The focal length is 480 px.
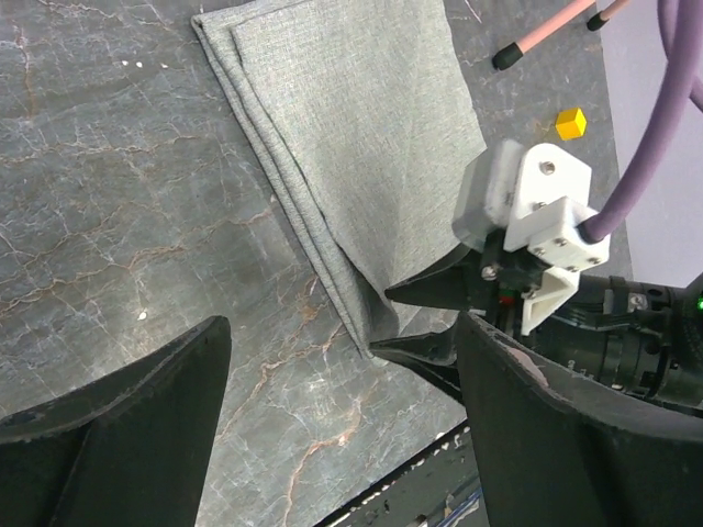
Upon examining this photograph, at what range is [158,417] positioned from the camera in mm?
91

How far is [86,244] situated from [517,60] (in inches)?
19.22

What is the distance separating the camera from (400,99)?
0.388 meters

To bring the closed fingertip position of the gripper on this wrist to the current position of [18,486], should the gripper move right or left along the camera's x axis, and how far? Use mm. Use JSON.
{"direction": "left", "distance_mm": 34}

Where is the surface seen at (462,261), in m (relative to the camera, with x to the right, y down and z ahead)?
(0.063, -0.001, 0.268)

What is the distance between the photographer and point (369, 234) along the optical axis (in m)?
0.354

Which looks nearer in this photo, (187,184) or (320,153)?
(187,184)

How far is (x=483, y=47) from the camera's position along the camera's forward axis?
48.1 centimetres

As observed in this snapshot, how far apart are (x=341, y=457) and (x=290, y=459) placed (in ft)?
0.140

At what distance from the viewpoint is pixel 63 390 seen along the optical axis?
0.707ft

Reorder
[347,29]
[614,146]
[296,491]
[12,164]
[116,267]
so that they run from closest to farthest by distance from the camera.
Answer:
1. [12,164]
2. [116,267]
3. [296,491]
4. [347,29]
5. [614,146]

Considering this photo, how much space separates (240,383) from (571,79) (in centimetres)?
59.2

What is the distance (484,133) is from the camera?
0.473m

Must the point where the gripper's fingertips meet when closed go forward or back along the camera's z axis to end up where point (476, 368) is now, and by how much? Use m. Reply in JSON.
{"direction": "back", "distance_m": 0.026}

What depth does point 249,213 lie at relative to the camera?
288 mm

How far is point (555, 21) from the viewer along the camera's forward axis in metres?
0.459

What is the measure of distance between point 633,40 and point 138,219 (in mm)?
776

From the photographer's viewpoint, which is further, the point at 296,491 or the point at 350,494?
the point at 350,494

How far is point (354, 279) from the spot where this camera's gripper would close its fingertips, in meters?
0.192

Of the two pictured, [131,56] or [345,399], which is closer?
[131,56]

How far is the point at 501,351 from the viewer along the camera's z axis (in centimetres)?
10.8

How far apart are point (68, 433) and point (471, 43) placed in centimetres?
49.4

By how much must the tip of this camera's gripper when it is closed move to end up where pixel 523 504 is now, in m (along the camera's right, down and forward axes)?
(0.037, 0.028, -0.057)

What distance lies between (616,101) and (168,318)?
76.1 centimetres

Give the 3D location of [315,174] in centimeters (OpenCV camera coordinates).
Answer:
(-2.4, -6.0, 32.0)

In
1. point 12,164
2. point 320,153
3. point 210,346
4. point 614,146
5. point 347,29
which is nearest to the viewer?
point 210,346

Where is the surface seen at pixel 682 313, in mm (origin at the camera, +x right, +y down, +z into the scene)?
(139, 21, 199)
